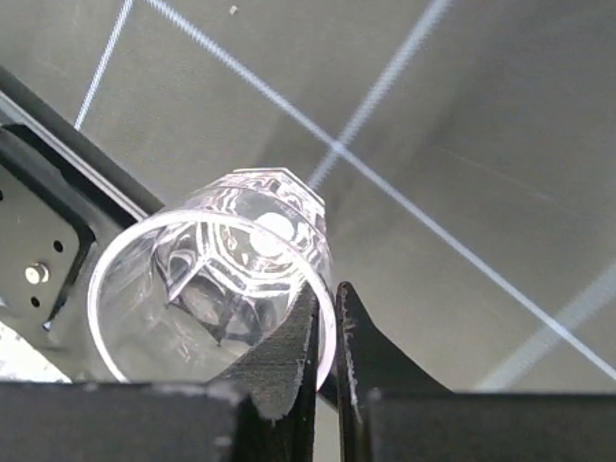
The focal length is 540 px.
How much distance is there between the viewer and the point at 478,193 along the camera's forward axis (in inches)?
7.38

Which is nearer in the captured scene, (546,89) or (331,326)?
(331,326)

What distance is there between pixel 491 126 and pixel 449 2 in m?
0.043

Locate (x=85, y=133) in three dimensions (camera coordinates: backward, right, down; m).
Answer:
(-0.249, -0.101, -0.044)

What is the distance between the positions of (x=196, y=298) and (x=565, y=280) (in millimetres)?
127

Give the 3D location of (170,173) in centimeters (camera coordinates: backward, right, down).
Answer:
(-23.7, -5.9, -2.5)

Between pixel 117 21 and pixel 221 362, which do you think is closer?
pixel 221 362

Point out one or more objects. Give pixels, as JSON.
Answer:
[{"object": "glass", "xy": [214, 276]}]

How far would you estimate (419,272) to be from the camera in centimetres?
20.5

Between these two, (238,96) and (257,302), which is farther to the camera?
(238,96)

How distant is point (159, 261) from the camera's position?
0.166 m

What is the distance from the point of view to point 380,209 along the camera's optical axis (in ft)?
0.668

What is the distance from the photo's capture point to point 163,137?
0.765 ft

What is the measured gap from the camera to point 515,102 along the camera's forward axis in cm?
17.4

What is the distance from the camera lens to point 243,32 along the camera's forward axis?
0.205m

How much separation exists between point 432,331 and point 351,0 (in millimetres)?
127

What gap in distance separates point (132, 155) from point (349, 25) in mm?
114

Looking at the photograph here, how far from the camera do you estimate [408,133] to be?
191 millimetres
